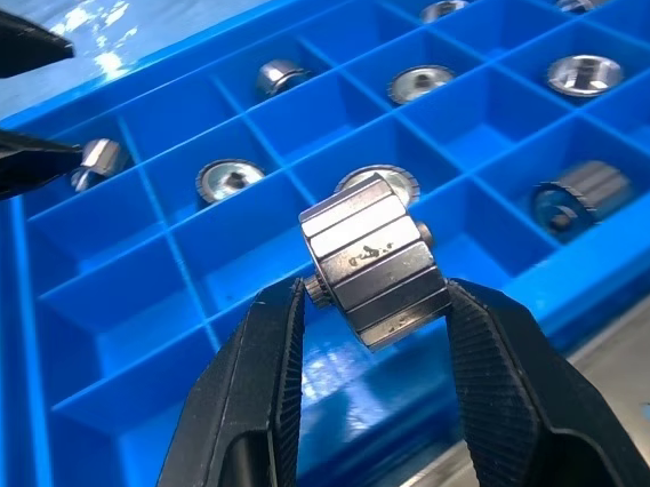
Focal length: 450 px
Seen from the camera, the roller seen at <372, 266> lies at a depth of 10 cm.
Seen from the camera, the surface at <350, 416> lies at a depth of 11 cm.
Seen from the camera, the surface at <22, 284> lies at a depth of 17 cm.
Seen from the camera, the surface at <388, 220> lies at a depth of 10 cm.
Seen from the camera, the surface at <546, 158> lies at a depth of 19 cm.
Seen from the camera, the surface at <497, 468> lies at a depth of 7 cm.
